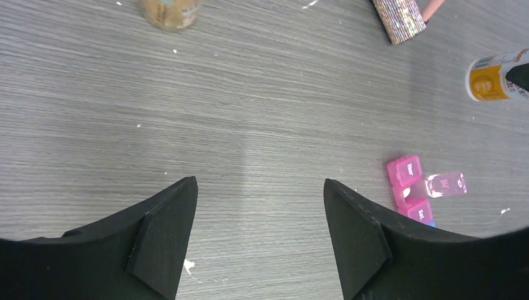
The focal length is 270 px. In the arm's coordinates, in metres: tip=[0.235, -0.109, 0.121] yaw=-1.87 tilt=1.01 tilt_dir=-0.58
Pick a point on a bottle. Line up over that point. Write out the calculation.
Bottle: pixel (169, 14)
Going straight down, the gripper lands at: (213, 179)
Gap right in the image ≈ -0.044 m
Gap up in the image ≈ 0.130 m
Image right, in the arm's axes = (cos(yaw), sin(yaw)) = (cos(-1.87), sin(-1.87)) = (-0.295, -0.956)
Image up, in the arm's axes = (-sin(yaw), cos(yaw)) = (0.956, -0.295)
Move = gap right × image right + gap up × image up = -0.044 × (-0.295, -0.956) + 0.130 × (0.956, -0.295) = (0.137, 0.004) m
Target = tip + move = (0.235, -0.109) + (0.137, 0.004) = (0.372, -0.105) m
Length of the move = √(0.137² + 0.004²) = 0.137 m
Lined up before moving (within 0.02 m)? 0.137 ≥ 0.02, so no
